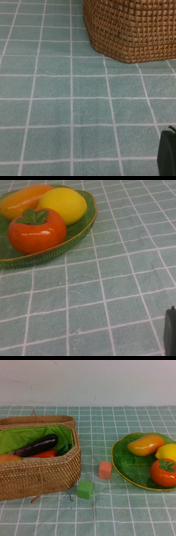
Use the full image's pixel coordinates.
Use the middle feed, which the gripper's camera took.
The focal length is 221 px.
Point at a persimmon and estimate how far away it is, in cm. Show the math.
Location: (36, 231)
Edges: (9, 240), (63, 219)
Apparent span = √((63 − 9)² + (240 − 219)²) = 58 px
Real span ≈ 8.4 cm
Depth = focal length × real span / apparent span = 221 × 8.4 / 58 = 32.0 cm
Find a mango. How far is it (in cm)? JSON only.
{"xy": [20, 198], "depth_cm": 41.4}
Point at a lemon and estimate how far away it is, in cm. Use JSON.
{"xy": [62, 202], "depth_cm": 37.3}
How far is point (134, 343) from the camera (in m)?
0.236
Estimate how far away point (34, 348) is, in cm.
24.2
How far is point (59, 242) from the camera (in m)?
0.336
